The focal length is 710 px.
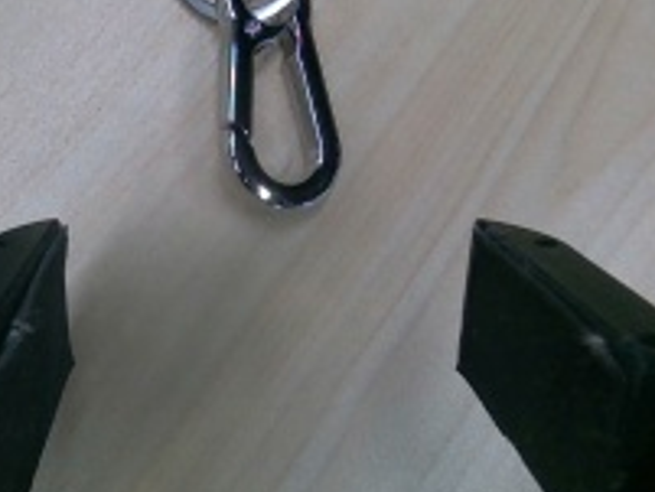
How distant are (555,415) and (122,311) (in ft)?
0.245

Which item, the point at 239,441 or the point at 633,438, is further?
the point at 239,441

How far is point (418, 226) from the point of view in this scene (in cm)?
14.4

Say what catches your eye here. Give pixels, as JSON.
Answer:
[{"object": "key ring", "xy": [275, 92]}]

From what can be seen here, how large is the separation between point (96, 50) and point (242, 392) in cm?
7.0

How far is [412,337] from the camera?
0.142 m

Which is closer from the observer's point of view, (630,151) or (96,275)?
(96,275)

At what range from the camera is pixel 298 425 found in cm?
13.5

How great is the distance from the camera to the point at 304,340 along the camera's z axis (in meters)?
0.136

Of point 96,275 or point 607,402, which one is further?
point 96,275

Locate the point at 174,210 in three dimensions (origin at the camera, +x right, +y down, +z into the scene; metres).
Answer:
(-0.029, -0.007, 0.129)

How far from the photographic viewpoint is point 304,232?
0.137 meters

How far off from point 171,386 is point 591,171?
96 millimetres

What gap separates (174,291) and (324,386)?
3.4 centimetres

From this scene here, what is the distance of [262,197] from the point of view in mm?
127

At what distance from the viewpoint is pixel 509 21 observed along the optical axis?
0.498 ft

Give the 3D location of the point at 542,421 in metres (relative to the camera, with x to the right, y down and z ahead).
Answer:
(0.024, 0.020, 0.087)

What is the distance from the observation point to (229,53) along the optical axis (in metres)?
0.128
